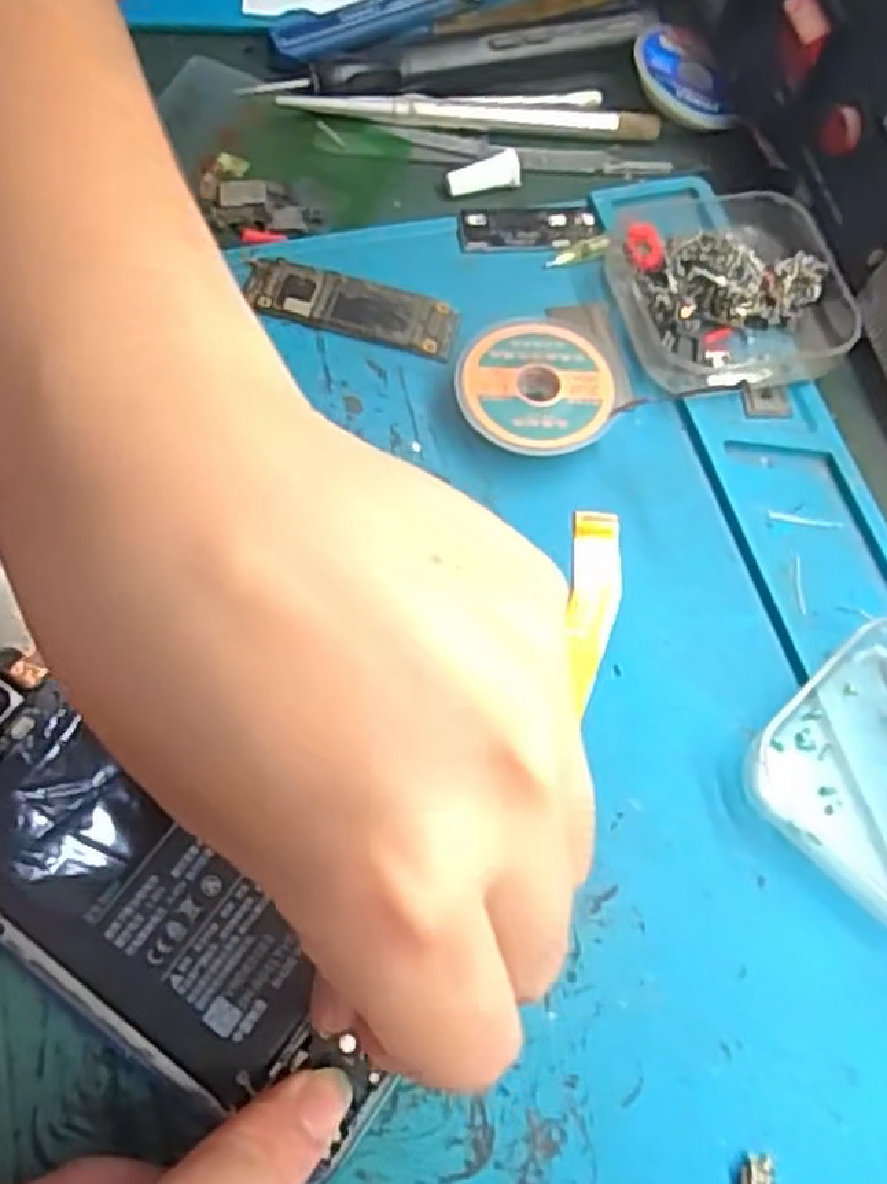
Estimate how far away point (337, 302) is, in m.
0.292
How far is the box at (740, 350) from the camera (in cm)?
29.1
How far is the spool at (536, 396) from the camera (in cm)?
27.7
